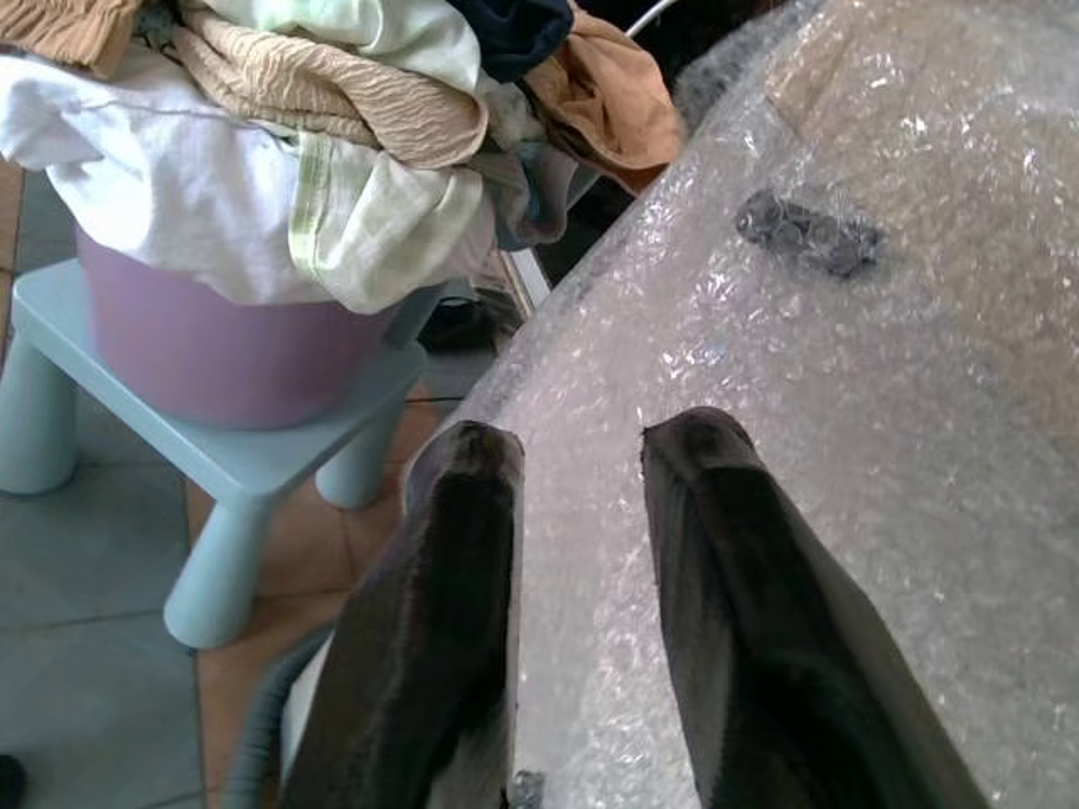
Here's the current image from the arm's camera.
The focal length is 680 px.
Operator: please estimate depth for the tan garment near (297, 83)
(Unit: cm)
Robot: about 32.4 cm
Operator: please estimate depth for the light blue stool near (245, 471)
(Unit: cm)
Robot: about 53.3 cm
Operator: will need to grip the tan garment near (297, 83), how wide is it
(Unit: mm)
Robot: about 40 mm
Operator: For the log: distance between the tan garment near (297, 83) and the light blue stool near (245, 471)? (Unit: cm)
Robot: about 31.6 cm
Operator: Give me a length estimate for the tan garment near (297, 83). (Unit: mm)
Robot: about 152 mm
